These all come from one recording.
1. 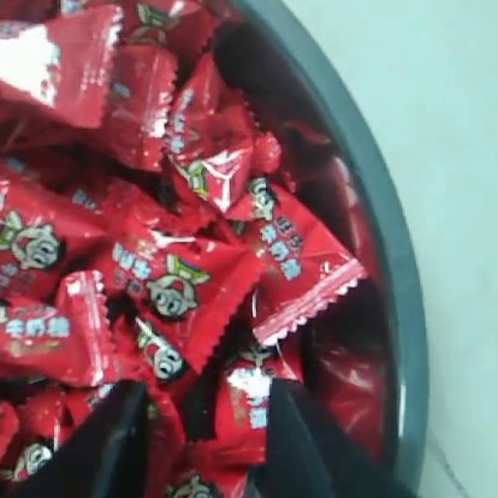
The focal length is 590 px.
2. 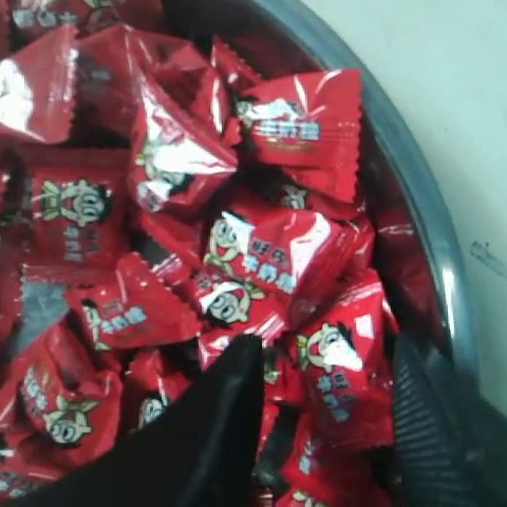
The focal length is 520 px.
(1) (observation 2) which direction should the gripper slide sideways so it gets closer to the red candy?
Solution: left
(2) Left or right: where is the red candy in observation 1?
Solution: left
